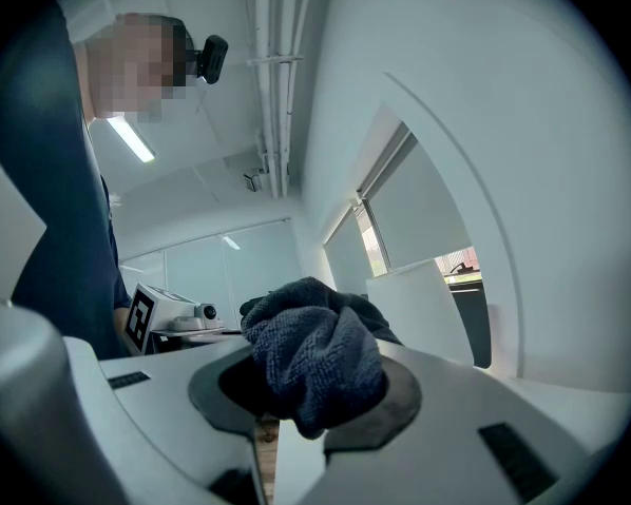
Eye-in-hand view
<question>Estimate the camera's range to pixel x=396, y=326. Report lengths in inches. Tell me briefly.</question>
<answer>Looks like 7 inches.</answer>
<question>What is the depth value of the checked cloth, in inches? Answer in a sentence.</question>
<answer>I'd need a view that shows the checked cloth, and this one doesn't.</answer>
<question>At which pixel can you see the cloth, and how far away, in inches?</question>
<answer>x=314, y=362, 2 inches</answer>
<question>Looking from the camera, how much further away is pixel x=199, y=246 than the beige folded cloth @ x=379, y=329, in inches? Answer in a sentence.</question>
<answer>I don't see a beige folded cloth.</answer>
